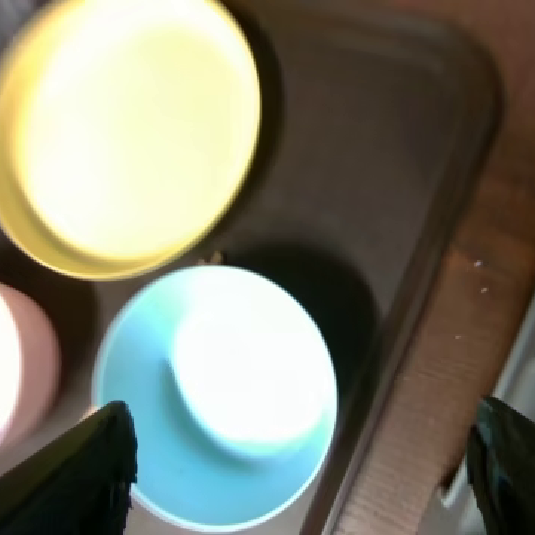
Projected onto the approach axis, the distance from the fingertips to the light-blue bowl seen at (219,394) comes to 14.0 cm.
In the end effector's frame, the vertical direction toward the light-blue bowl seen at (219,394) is down.
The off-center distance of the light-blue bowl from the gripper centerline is 4.2 cm to the left.
